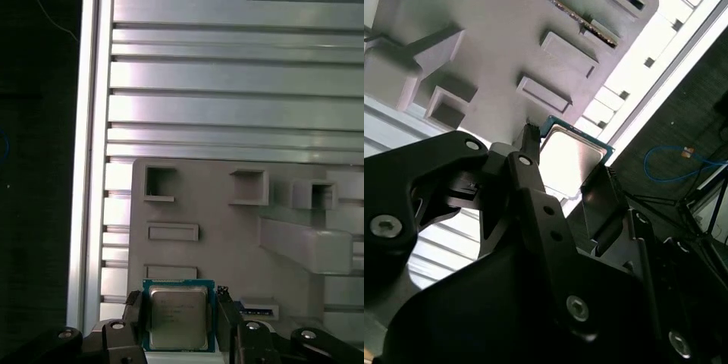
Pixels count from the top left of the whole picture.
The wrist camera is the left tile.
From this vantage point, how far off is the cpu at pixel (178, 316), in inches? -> 5.9 in
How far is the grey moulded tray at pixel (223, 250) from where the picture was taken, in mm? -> 336 mm
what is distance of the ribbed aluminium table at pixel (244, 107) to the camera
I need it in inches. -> 13.9 in
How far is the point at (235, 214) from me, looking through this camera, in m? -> 0.339 m
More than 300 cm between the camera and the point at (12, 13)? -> no
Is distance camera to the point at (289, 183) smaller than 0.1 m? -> no
